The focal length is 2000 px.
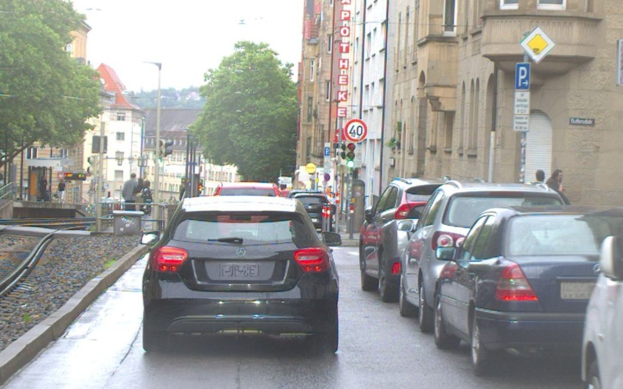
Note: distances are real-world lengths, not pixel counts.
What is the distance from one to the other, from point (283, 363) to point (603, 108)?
31.7 m

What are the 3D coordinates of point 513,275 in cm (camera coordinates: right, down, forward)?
(156, 62, 1546)

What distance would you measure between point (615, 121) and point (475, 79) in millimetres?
12488

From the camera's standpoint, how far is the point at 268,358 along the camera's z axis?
57.2 feet

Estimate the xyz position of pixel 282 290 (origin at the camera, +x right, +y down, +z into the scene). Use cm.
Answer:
(-25, 82, 1715)

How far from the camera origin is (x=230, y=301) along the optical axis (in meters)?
17.1

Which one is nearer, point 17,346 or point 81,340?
point 17,346

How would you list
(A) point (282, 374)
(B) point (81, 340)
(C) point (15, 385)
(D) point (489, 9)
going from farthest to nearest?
(D) point (489, 9) > (B) point (81, 340) > (A) point (282, 374) > (C) point (15, 385)

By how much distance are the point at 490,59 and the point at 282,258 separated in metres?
39.8

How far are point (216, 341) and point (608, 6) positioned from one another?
31714 millimetres

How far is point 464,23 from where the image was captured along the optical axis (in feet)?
198

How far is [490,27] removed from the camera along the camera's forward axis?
185 feet

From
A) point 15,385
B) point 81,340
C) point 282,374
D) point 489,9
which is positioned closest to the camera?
point 15,385

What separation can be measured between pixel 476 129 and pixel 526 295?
4358cm

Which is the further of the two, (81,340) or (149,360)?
(81,340)

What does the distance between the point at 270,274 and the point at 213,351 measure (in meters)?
1.41

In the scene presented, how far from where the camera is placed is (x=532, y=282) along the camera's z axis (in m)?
15.4

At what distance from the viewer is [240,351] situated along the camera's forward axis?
18267 millimetres

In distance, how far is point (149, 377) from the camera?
15.7 meters

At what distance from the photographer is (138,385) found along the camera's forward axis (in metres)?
15.1

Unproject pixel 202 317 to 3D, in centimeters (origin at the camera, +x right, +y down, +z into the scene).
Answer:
(-93, 105, 1710)

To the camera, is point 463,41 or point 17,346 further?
point 463,41

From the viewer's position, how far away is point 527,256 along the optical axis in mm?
15470
